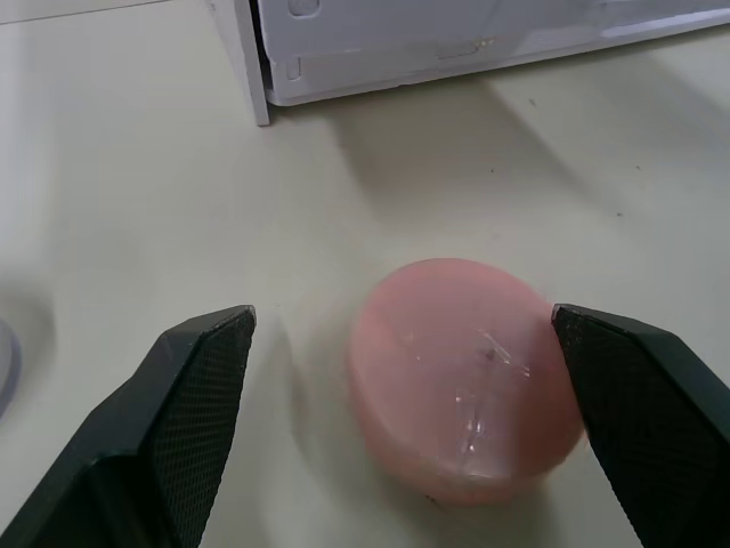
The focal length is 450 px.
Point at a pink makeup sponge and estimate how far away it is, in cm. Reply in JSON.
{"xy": [468, 413], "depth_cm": 8.5}
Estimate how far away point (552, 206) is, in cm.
15.0
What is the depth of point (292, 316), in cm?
12.0
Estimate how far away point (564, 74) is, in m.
0.201
